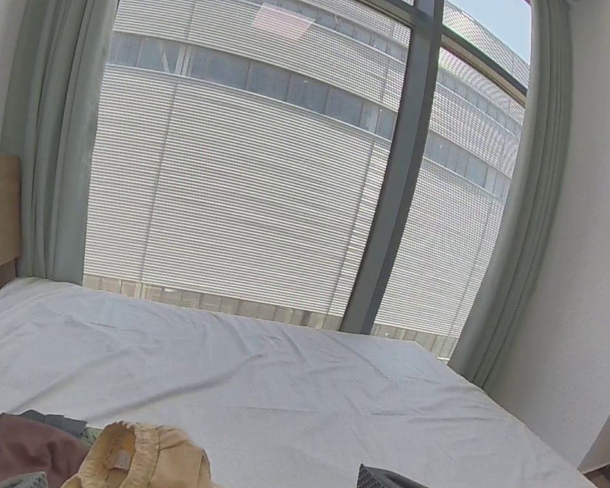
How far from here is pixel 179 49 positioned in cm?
128.5

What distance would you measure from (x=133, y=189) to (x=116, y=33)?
70.0cm

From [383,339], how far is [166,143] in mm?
1376

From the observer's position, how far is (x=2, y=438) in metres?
0.273

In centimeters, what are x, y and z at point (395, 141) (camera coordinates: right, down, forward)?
(46.8, -51.4, 173.8)

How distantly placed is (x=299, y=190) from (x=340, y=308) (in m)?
0.645

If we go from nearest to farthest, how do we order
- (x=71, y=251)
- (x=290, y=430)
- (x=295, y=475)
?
(x=295, y=475) < (x=290, y=430) < (x=71, y=251)

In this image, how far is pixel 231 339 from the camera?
1.078 meters

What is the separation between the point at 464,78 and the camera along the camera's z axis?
181.8 cm

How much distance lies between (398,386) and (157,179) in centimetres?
123.0

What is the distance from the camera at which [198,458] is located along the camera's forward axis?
0.315 metres

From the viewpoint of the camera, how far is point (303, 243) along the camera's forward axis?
162.2 centimetres

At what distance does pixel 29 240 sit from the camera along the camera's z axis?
985 millimetres

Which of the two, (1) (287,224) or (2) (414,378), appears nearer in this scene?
(2) (414,378)

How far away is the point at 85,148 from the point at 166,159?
0.348m

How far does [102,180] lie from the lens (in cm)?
120.8

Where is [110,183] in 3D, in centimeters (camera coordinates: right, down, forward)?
(-77.9, -28.0, 122.4)

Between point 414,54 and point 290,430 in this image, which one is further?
point 414,54

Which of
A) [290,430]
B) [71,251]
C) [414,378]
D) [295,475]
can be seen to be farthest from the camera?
[414,378]

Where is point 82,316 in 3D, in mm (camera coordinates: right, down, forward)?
(-681, 211, 857)

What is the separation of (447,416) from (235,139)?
1320mm

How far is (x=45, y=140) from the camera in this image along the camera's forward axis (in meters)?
0.948

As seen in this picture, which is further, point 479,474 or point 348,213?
point 348,213
